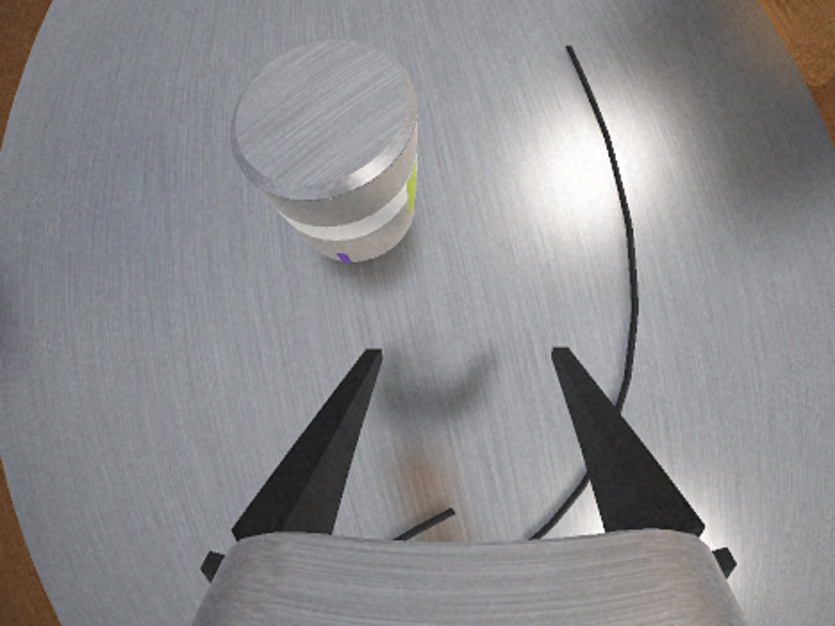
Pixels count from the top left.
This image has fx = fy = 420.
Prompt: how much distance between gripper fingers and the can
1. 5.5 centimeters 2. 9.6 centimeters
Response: 2.

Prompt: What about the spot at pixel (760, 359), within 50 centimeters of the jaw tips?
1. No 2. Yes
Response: 2.

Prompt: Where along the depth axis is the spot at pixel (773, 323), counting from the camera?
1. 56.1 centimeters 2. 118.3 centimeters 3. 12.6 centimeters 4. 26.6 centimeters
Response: 4.

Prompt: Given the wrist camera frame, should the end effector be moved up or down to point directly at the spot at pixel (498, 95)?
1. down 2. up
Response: 2.

